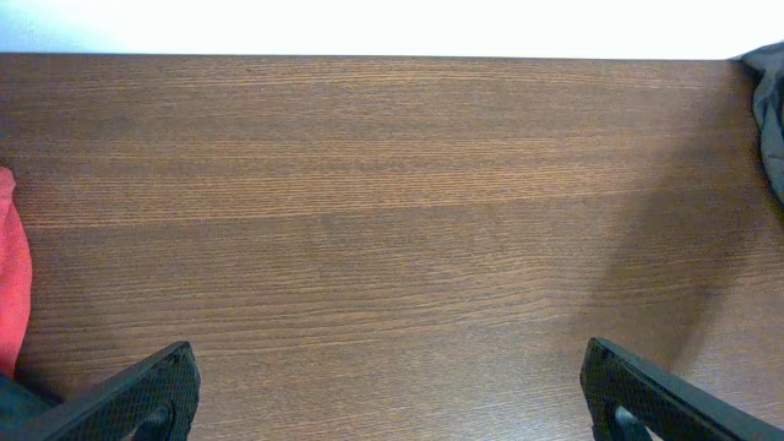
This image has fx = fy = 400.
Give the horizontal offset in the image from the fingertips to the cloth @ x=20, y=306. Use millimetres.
It's 251mm to the left.
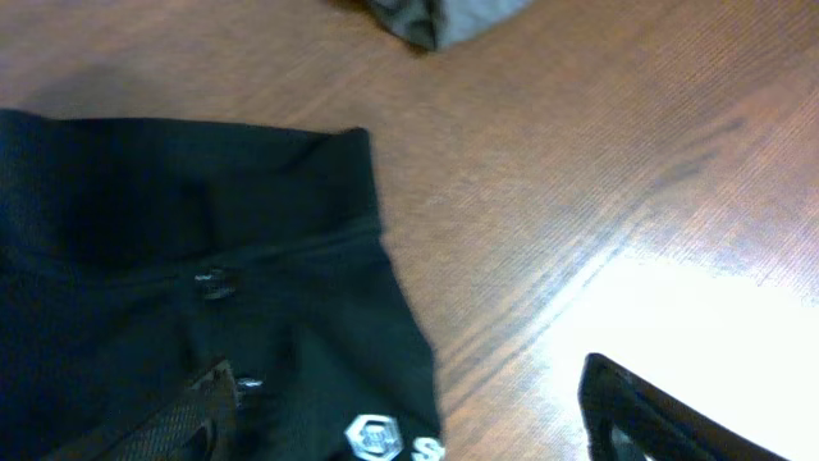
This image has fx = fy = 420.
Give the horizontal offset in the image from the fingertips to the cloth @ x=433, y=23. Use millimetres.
It's 13mm to the right.
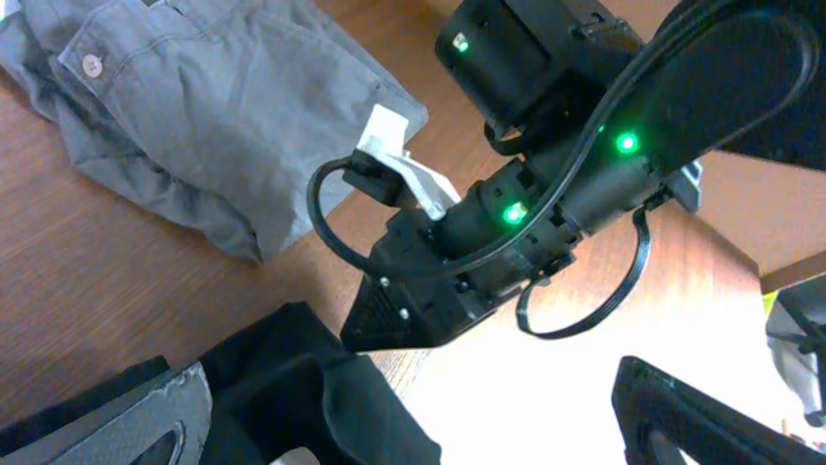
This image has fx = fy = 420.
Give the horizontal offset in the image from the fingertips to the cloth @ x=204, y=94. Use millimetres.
It's 159mm to the left.
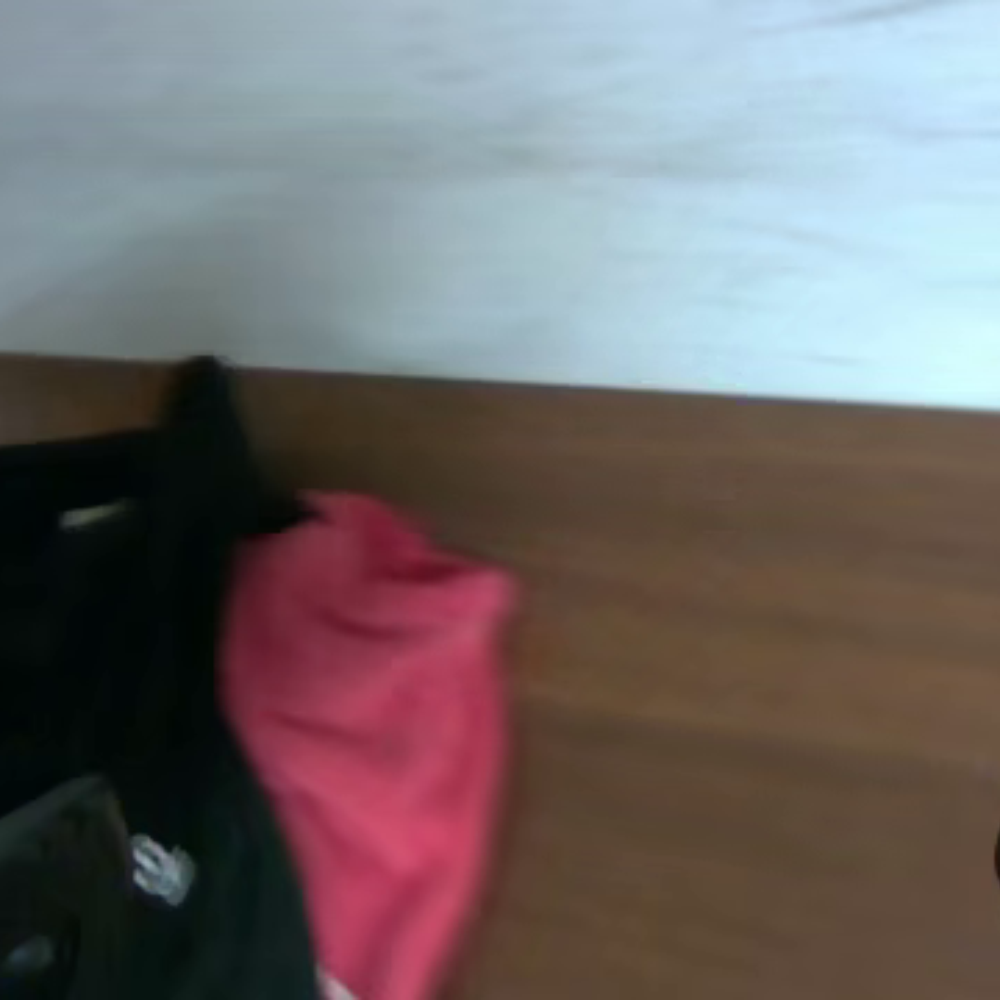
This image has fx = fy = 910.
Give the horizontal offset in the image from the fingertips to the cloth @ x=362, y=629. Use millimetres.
It's 71mm to the left.
